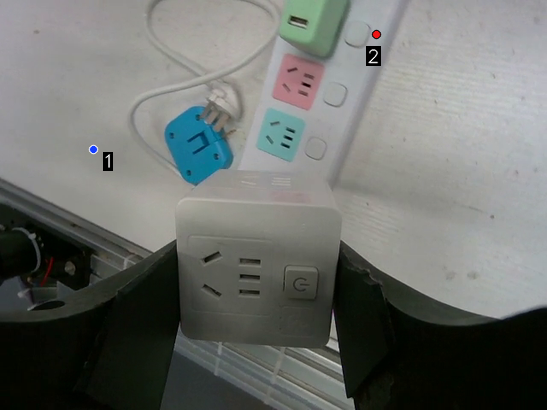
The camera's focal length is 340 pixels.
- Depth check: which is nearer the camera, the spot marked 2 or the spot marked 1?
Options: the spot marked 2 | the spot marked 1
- the spot marked 2
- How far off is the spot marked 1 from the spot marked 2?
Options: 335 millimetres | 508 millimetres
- 335 millimetres
